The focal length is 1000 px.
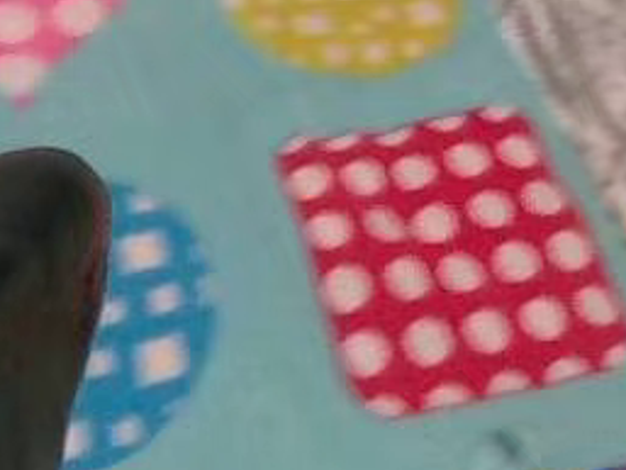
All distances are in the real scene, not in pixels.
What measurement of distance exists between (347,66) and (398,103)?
0.033 meters

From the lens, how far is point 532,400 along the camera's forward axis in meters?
0.412

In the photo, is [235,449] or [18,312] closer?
[18,312]

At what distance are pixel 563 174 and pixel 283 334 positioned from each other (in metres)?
0.170

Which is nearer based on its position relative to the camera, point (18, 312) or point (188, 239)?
point (18, 312)

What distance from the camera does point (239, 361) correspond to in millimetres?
401

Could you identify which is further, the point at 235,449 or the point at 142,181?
the point at 142,181

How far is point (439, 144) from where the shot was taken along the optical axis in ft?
1.581

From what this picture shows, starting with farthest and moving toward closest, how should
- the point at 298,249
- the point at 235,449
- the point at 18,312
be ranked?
the point at 298,249, the point at 235,449, the point at 18,312

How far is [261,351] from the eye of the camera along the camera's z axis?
1.330ft

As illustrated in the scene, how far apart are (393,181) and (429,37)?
0.335 feet

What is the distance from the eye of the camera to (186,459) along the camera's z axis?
0.376m

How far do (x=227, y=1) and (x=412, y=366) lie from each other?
0.728 feet

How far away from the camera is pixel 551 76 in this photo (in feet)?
1.717

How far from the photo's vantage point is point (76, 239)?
0.294 ft

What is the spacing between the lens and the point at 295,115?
1.569ft

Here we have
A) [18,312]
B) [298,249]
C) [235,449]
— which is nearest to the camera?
[18,312]

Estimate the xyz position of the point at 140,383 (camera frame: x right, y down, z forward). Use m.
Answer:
(-0.065, 0.057, 0.390)

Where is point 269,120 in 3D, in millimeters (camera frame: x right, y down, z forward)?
(-20, -55, 475)

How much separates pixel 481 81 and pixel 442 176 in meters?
0.070

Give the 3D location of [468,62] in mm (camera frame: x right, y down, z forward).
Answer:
(84, -91, 517)

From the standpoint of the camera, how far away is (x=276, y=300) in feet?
1.376

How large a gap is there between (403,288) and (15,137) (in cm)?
18.5
